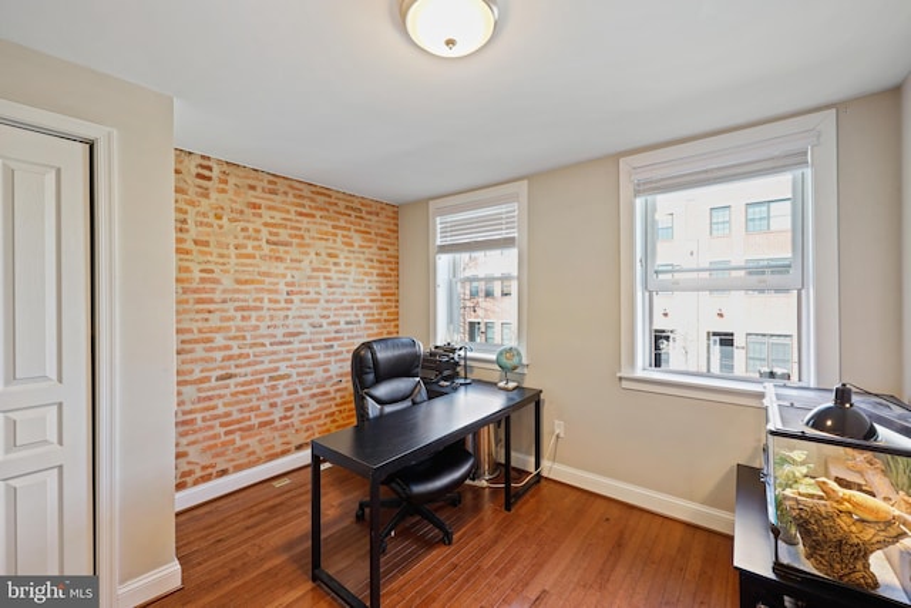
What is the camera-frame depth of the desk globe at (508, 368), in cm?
296.7
